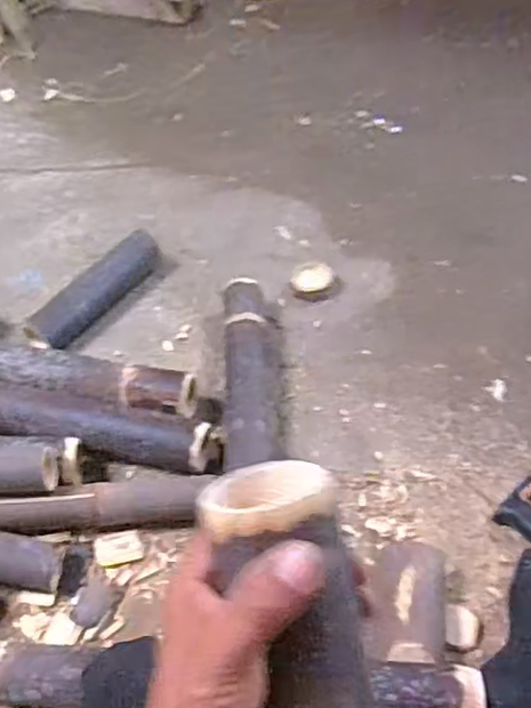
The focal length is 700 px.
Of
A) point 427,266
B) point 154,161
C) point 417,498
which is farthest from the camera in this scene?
point 154,161

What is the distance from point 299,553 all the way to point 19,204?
1.11 metres

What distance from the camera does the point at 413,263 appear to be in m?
1.16

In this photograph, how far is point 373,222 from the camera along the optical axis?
122.5 centimetres

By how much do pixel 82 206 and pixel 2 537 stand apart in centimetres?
64.2

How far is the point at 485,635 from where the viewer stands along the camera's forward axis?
0.76 metres

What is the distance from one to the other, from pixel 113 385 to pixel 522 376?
1.801 feet

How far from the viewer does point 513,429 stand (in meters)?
0.96

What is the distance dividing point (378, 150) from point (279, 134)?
0.570 ft

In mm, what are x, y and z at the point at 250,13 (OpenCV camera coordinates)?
(-49, -634, 1658)

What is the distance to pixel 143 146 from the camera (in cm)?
136.5

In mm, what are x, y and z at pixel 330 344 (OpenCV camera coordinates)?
(86, 2, 1051)

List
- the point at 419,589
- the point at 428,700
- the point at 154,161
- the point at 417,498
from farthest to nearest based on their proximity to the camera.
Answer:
the point at 154,161
the point at 417,498
the point at 419,589
the point at 428,700

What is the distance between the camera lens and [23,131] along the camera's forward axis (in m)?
1.41

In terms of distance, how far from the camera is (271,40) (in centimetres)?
161.0

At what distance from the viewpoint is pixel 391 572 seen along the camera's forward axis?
75.3 cm

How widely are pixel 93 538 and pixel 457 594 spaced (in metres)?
0.44

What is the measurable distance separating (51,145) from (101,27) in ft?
1.10

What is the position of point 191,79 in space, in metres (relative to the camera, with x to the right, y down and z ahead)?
(-0.153, -0.477, 1.503)

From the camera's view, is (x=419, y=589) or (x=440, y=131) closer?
(x=419, y=589)

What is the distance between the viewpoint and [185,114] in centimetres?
143.6

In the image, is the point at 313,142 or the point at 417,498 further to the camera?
the point at 313,142

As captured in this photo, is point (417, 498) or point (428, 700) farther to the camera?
point (417, 498)
